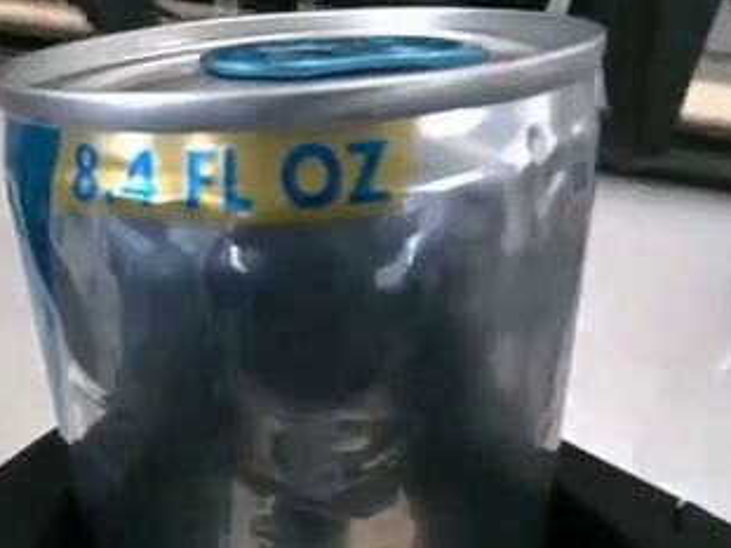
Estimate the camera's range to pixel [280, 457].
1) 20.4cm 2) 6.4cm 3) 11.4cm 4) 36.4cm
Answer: 2) 6.4cm
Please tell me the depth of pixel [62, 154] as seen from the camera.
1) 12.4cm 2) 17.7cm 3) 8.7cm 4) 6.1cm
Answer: 4) 6.1cm
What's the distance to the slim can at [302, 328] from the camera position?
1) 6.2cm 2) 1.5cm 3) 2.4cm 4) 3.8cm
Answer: 1) 6.2cm
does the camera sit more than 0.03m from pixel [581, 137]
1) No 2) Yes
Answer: 2) Yes
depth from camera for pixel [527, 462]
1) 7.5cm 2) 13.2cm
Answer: 1) 7.5cm
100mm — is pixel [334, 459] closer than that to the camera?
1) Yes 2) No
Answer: 1) Yes
